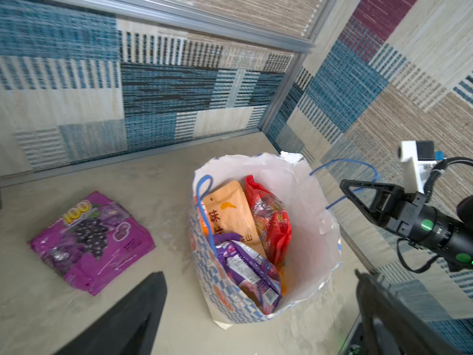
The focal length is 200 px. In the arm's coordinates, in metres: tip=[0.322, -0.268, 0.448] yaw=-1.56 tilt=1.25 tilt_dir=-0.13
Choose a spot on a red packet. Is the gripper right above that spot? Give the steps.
Red packet: at (272, 221)
Where the gripper would land: (170, 351)
Offset right in the picture ≈ 0.139 m
Offset up in the picture ≈ 0.194 m
Picture right, in the arm's axes = (cos(yaw), sin(yaw)) = (cos(-1.56), sin(-1.56)) = (0.011, -1.000)
Picture up, in the arm's axes = (-sin(yaw), cos(yaw)) = (1.000, 0.011)
Move = offset right · picture right + offset up · picture up = 0.139 · (0.011, -1.000) + 0.194 · (1.000, 0.011) = (0.196, -0.137) m
Goal = tip + move = (0.322, -0.268) + (0.196, -0.137) = (0.518, -0.405) m
Distance to move = √(0.196² + (-0.137)²) = 0.239 m
Lined up (within 0.02 m)? 0.239 ≥ 0.02, so no
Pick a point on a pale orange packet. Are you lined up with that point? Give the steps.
Pale orange packet: at (229, 215)
Where the gripper would land: (170, 351)
Offset right in the picture ≈ 0.054 m
Offset up in the picture ≈ 0.211 m
Picture right, in the arm's axes = (cos(yaw), sin(yaw)) = (cos(-1.56), sin(-1.56)) = (0.011, -1.000)
Picture up, in the arm's axes = (-sin(yaw), cos(yaw)) = (1.000, 0.011)
Move = offset right · picture right + offset up · picture up = 0.054 · (0.011, -1.000) + 0.211 · (1.000, 0.011) = (0.212, -0.052) m
Goal = tip + move = (0.322, -0.268) + (0.212, -0.052) = (0.534, -0.320) m
Distance to move = √(0.212² + (-0.052)²) = 0.218 m
Lined up (within 0.02 m)? 0.218 ≥ 0.02, so no
